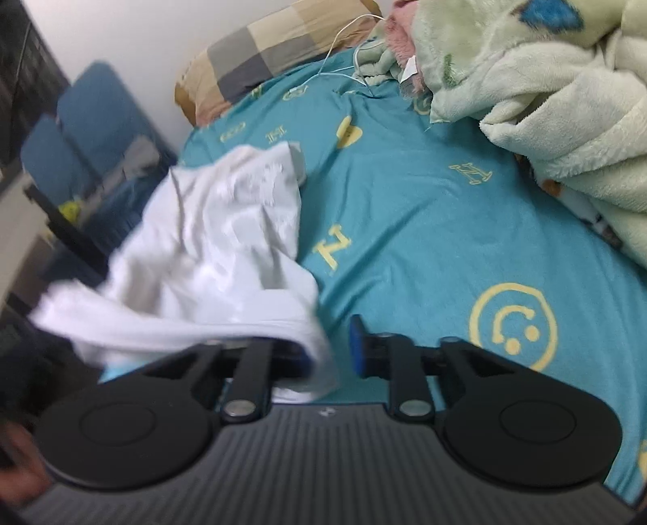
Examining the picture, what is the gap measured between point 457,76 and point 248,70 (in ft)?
2.535

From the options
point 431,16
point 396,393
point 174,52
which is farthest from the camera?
point 174,52

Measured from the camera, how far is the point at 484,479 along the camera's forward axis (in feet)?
0.112

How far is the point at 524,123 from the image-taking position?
17.0 centimetres

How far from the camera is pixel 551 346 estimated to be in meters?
0.168

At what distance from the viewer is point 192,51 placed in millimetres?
932

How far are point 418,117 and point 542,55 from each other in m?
0.310

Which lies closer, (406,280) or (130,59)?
(406,280)

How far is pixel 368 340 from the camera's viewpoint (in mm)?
101

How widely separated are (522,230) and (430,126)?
9.90 inches

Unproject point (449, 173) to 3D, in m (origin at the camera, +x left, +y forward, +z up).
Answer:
(-0.146, 0.336, 0.095)

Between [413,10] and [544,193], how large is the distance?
1.269 feet

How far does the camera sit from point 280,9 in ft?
2.670

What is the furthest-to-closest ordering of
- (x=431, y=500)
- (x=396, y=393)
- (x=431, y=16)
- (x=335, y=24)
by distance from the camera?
(x=335, y=24) > (x=431, y=16) > (x=396, y=393) > (x=431, y=500)

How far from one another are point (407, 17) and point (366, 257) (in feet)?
1.454

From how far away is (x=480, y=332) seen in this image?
7.71 inches

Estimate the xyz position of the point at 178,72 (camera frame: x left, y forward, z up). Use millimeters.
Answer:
(630, 980, 747)

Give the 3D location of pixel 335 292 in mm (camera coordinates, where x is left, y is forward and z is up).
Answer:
(-5, 255, -36)

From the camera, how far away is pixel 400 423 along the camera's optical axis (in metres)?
0.052

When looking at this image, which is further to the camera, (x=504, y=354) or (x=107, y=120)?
(x=107, y=120)

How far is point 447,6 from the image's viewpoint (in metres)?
0.246

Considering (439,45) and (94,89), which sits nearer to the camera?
(439,45)
